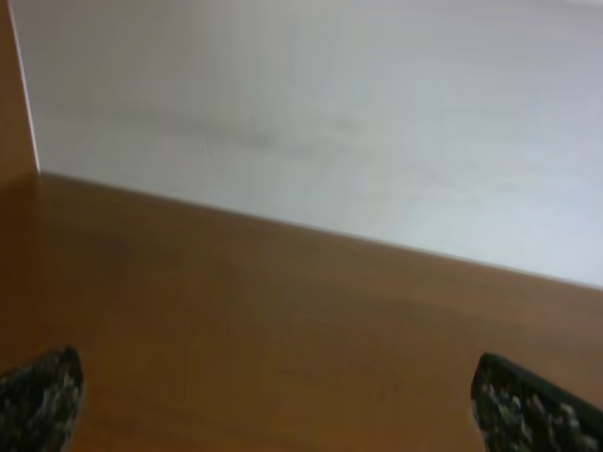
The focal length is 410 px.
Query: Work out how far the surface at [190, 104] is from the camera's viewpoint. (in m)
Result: 0.605 metres.
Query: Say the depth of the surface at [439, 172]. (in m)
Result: 0.596 metres.
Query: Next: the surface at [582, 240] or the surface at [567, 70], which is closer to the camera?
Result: The surface at [567, 70].
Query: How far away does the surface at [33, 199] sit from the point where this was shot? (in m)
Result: 0.603 metres.
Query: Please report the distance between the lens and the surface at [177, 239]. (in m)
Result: 0.563 metres.
